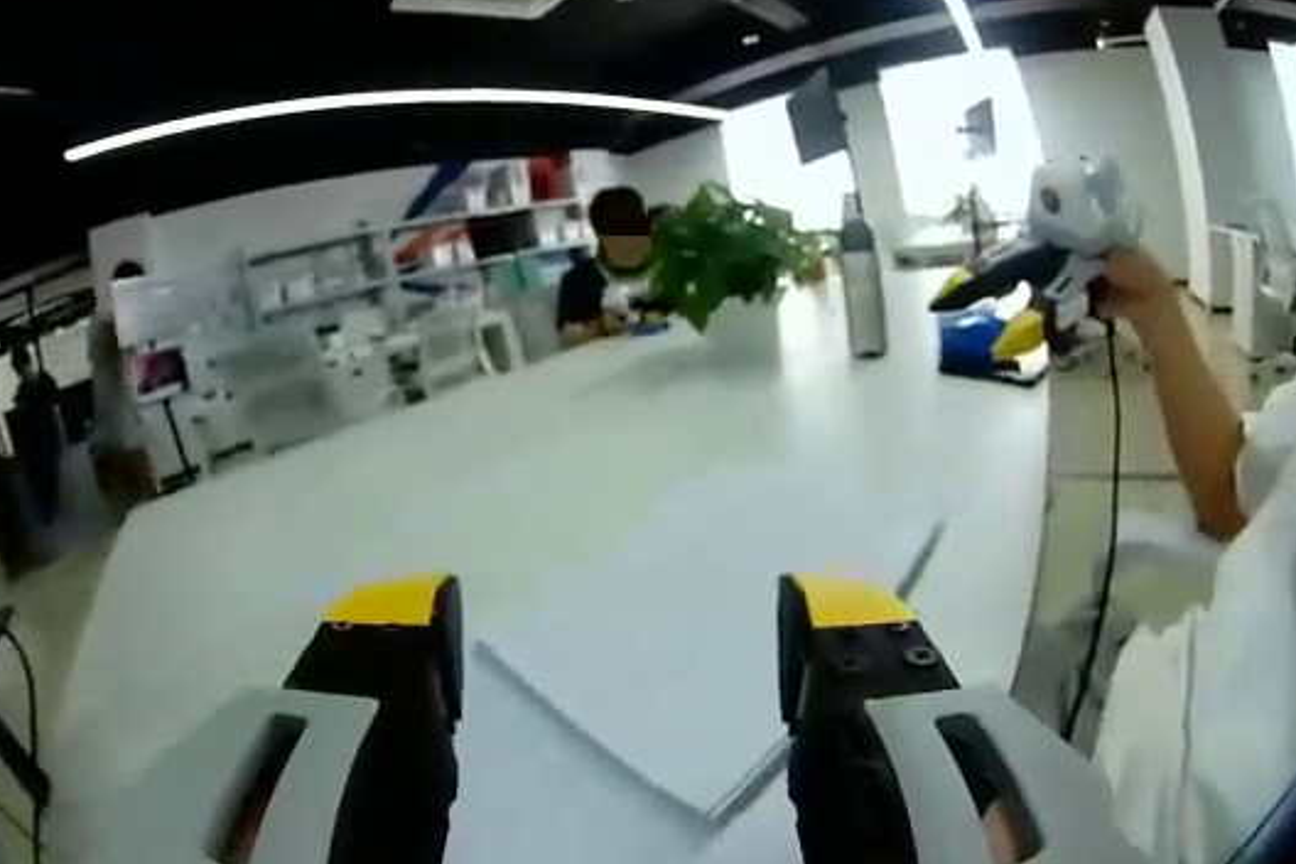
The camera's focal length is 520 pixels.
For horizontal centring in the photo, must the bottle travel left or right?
left
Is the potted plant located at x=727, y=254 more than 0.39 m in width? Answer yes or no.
no
